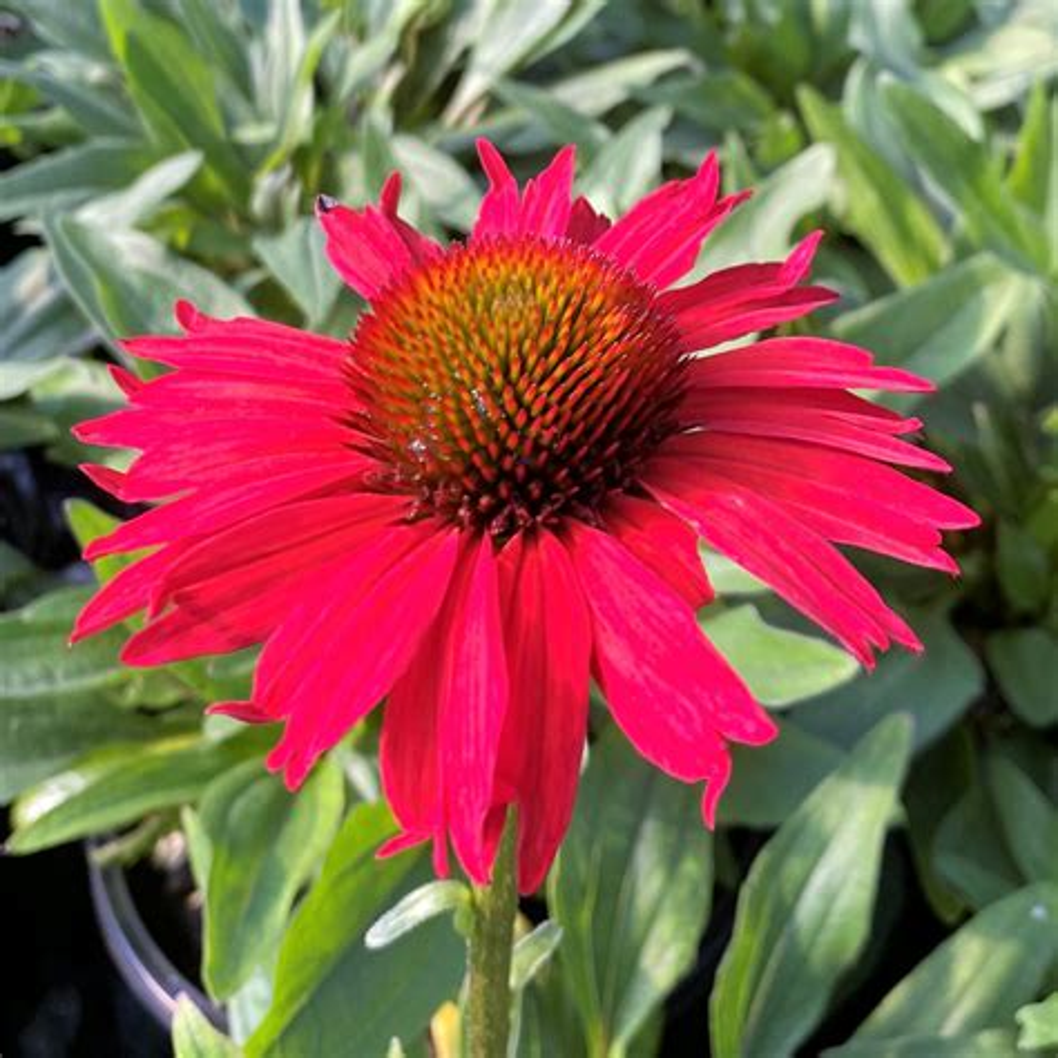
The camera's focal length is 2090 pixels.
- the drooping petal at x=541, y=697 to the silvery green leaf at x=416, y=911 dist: 3.4 cm
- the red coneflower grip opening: 8.9 cm
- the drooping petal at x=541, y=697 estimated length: 3.5 cm
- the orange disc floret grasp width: 3.6 cm
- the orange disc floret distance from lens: 23.0 cm
